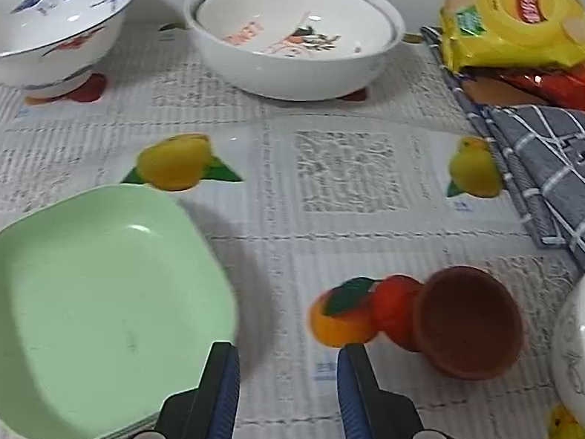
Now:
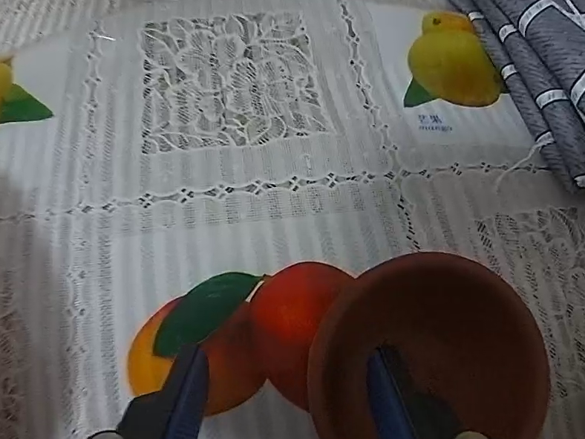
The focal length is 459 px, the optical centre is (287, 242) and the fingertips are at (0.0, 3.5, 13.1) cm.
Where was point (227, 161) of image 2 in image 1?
[353, 220]
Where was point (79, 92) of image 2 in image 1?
[258, 168]
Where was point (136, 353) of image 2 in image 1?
[313, 313]
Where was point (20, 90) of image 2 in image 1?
[218, 161]
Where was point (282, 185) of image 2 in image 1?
[384, 235]
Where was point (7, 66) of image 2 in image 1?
[205, 142]
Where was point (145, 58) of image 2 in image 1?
[298, 153]
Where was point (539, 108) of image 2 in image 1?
[524, 198]
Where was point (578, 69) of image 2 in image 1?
[547, 176]
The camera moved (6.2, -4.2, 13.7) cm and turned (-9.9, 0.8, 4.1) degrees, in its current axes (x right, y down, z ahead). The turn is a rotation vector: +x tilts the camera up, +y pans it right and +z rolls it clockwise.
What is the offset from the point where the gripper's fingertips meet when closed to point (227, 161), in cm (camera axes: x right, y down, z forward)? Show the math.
Match in image 1: (353, 220)
Lens distortion: small
Without the rotation = (353, 220) rotated by (9.9, -0.8, -4.1) degrees = (343, 135)
Parallax in x = 343 - 227 = 116 px
Pixels from centre = 343 - 287 = 56 px
Depth = (focal length * move right - pixels from centre * move ahead) / parallax = (459 * 6.2 - 56 * 13.7) / 116 = (2845.8 - 767.2) / 116 = 2078.6 / 116 = 17.9 cm
Right of the camera = (x - centre x) * depth / focal length = (227 - 287) * 17.9 / 459 = -2.3 cm
Down from the camera = (y - centre y) * depth / focal length = (161 - 242) * 17.9 / 459 = -3.2 cm
From the fingertips = (right, down, depth) - fingertips = (-2.3, -3.2, 17.9) - (0.0, 3.5, 13.1) = (-2.3, -6.7, 4.8) cm
Between the fingers? no
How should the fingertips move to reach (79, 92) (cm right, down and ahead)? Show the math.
Match in image 1: (258, 168)
Lens distortion: too large to triangulate
Estimated depth: about 18.4 cm
Right of the camera: about -9.4 cm
Down from the camera: about -6.8 cm
From the fingertips = (right, down, depth) - fingertips = (-9.4, -6.8, 18.4) - (0.0, 3.5, 13.1) = (-9.4, -10.3, 5.3) cm
Between the fingers? no
